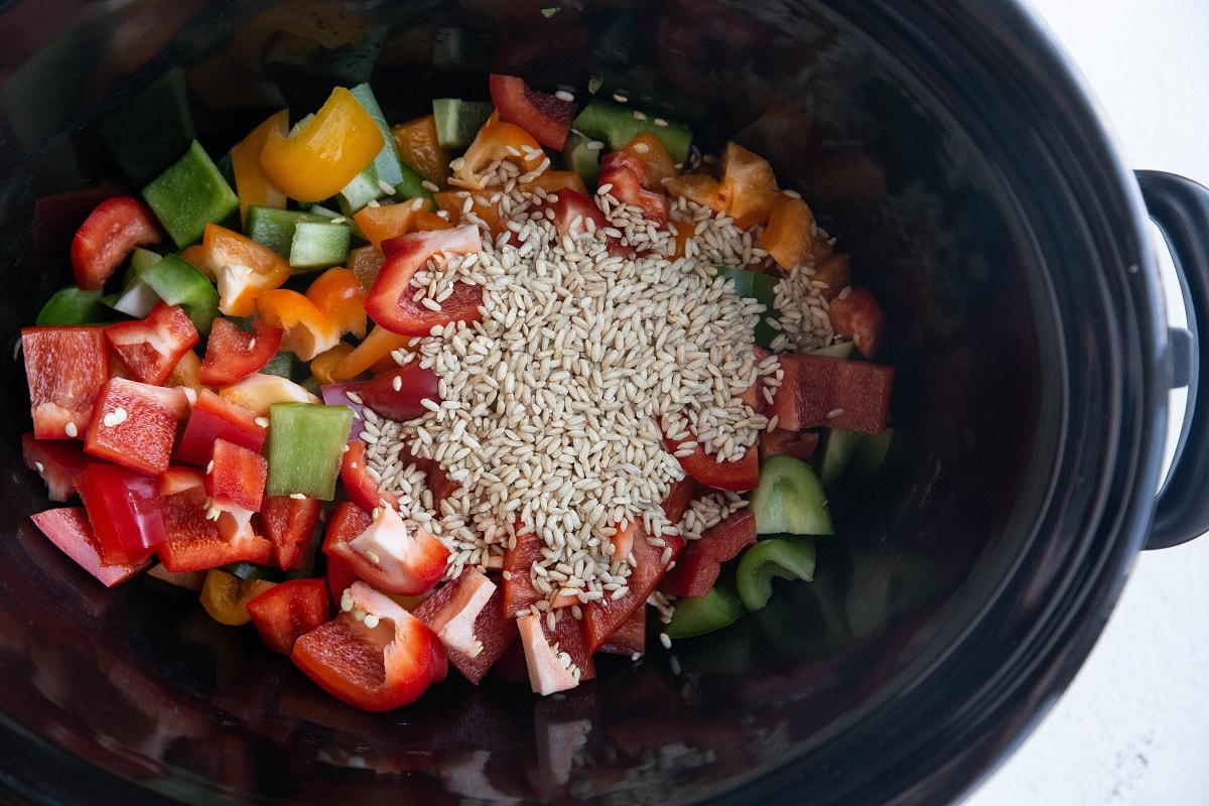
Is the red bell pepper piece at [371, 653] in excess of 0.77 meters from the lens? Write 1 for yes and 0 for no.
0
